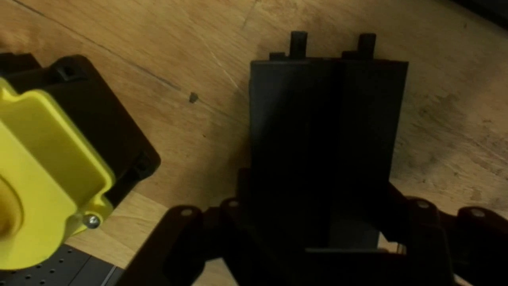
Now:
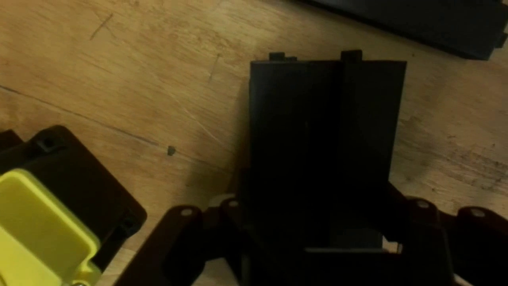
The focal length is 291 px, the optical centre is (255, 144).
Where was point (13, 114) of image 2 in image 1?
[34, 37]
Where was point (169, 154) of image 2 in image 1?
[190, 101]
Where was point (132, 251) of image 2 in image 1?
[143, 196]
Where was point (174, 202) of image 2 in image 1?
[189, 152]
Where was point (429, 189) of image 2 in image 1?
[451, 172]
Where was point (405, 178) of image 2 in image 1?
[429, 159]
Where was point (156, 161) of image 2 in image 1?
[177, 107]
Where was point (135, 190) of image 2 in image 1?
[151, 134]
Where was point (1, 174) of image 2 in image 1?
[23, 92]
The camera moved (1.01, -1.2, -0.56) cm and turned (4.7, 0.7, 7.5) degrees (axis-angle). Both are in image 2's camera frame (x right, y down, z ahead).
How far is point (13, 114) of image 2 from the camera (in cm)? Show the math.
Match in image 1: (34, 37)
Lens distortion: small
Without the rotation = (34, 37) rotated by (-4.7, -0.7, -7.5) degrees = (23, 92)
Disparity in y = 92 - 114 = -22 px
Pixels from centre = 92 - 144 = -52 px
Depth = (focal length * move down - pixels from centre * move ahead) / disparity = (291 * (-1.2) - (-52) * (-0.56)) / (-22) = (-349.2 - 29.12) / (-22) = -378.32 / (-22) = 17.2 cm
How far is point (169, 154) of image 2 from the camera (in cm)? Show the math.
Match in image 1: (190, 101)
Lens distortion: small
Without the rotation = (190, 101) rotated by (-4.7, -0.7, -7.5) degrees = (183, 134)
Disparity in y = 134 - 154 = -20 px
Pixels from centre = 134 - 144 = -10 px
Depth = (focal length * move down - pixels from centre * move ahead) / disparity = (291 * (-1.2) - (-10) * (-0.56)) / (-20) = (-349.2 - 5.6) / (-20) = -354.8 / (-20) = 17.7 cm
